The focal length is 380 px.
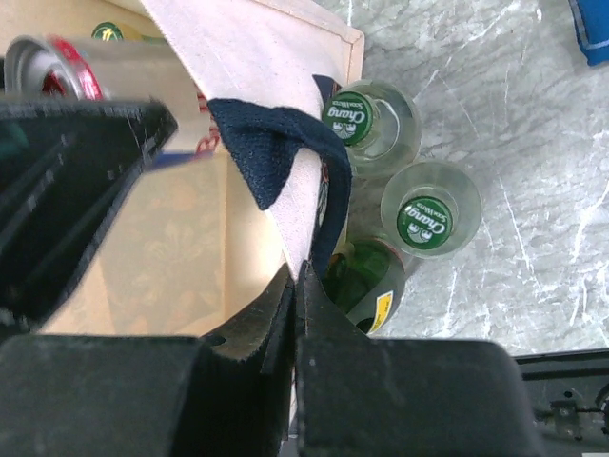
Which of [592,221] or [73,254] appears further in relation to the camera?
[592,221]

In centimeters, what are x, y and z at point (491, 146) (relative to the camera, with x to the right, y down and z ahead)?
(15.4, -6.9, 31.8)

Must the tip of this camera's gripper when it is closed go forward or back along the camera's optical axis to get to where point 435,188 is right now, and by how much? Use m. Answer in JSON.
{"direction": "forward", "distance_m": 0.050}

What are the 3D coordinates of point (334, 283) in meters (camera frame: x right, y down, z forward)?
(0.016, 0.040, 0.265)

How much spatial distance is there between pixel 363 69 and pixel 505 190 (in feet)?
0.549

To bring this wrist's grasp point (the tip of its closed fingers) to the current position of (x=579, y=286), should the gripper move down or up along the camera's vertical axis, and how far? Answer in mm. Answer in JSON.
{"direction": "down", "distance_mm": 32}

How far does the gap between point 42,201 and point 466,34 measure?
13.06 inches

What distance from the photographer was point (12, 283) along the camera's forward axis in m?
0.093

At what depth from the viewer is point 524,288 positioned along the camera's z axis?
327 mm

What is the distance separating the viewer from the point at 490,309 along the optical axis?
34.0 cm

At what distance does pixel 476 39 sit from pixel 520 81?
51 millimetres

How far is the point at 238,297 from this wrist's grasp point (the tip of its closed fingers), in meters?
0.291

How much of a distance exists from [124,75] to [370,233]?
27.5 centimetres

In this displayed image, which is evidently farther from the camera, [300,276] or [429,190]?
[429,190]

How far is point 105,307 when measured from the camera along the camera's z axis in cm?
28.4

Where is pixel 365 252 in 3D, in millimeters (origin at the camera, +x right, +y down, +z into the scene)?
(43, 21, 300)

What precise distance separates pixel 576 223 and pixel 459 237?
17.6 centimetres

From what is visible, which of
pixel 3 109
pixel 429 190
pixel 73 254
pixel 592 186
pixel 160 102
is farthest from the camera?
pixel 592 186

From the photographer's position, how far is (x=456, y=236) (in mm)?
195

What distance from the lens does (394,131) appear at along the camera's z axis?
0.225m

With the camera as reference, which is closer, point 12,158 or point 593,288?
point 12,158

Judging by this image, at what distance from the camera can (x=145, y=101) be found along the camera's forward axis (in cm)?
12.4

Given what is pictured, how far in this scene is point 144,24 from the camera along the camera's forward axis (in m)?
0.217

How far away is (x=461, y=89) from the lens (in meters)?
0.320

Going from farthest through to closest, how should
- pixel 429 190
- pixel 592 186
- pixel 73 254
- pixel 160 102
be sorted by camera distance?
pixel 592 186 > pixel 429 190 > pixel 160 102 > pixel 73 254

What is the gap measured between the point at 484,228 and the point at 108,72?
12.13 inches

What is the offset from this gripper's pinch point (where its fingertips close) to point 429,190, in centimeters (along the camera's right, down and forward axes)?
(6.6, -3.7, 4.4)
